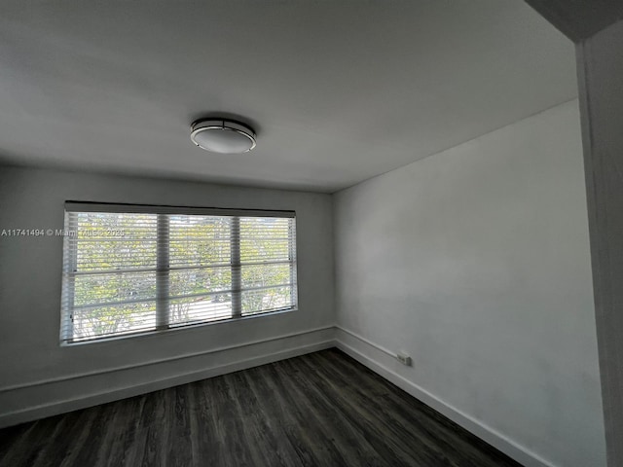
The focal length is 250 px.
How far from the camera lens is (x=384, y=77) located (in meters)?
1.17

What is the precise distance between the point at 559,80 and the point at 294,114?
135 cm

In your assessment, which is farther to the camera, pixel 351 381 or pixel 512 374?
pixel 351 381

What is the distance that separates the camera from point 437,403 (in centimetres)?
215

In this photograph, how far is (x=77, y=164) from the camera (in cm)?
224

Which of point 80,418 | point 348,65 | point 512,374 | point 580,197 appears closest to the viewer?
point 348,65

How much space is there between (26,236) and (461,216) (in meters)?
3.77

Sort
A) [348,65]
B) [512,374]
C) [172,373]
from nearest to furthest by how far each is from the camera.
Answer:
[348,65], [512,374], [172,373]

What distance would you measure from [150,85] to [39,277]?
90.9 inches

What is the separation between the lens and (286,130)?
1.69 meters

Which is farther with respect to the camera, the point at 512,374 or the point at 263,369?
the point at 263,369

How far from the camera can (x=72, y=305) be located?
240cm

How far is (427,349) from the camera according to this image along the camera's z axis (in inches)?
88.5

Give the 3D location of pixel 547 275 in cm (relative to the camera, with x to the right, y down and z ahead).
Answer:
(144, 26, 152)

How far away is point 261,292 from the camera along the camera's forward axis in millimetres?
3295

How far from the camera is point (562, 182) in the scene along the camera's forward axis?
1.46 meters

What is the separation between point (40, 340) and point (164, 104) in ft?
8.25

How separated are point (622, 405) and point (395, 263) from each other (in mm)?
2185

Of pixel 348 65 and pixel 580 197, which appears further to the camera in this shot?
pixel 580 197

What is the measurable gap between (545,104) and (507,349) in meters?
1.57

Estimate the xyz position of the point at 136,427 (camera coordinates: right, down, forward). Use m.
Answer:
(-1.45, 1.61, 2.07)

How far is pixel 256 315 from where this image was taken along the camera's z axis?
319cm

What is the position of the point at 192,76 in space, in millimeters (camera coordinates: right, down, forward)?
(-540, -711, 1127)
